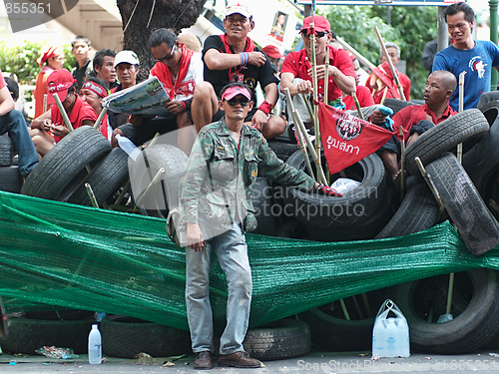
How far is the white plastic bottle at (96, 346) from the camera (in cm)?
1282.0
